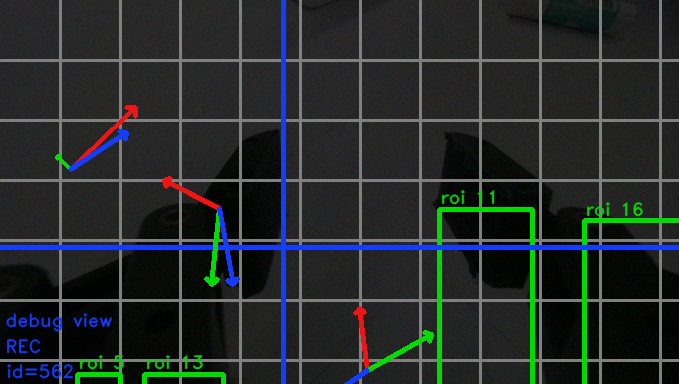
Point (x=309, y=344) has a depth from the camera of 0.142 m.
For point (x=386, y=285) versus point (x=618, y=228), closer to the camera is point (x=618, y=228).
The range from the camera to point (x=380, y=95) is 0.227 m.
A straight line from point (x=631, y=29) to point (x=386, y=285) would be 0.345 m long.
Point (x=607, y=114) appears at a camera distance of 0.242 m.
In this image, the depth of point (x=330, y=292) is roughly 0.155 m.
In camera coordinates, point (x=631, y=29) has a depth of 0.312 m.
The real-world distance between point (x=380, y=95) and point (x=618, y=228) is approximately 0.174 m.
